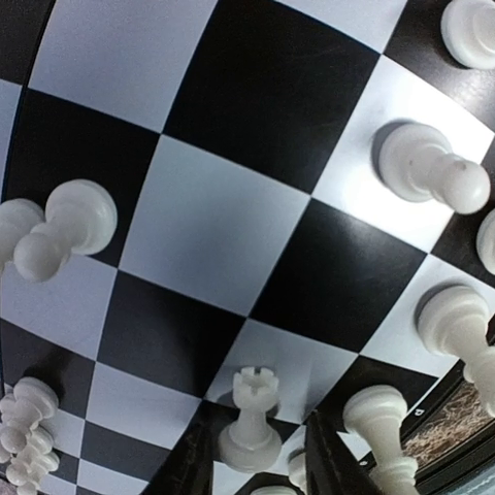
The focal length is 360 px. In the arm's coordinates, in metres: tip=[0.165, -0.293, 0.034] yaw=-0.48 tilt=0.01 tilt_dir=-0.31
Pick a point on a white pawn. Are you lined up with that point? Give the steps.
White pawn: at (79, 211)
Where the gripper would land: (259, 436)
Offset right in the picture ≈ -0.034 m
Offset up in the picture ≈ 0.069 m
Picture right, in the arm's axes = (cos(yaw), sin(yaw)) = (cos(-0.48), sin(-0.48)) = (0.887, -0.462)
Picture up, in the arm's axes = (-sin(yaw), cos(yaw)) = (0.462, 0.887)
Move = offset right × picture right + offset up × picture up = -0.034 × (0.887, -0.462) + 0.069 × (0.462, 0.887) = (0.002, 0.077) m
New position = tip + move = (0.165, -0.293) + (0.002, 0.077) = (0.167, -0.216) m
Distance to move = √(0.002² + 0.077²) = 0.077 m
Lined up (within 0.02 m)? 0.077 ≥ 0.02, so no
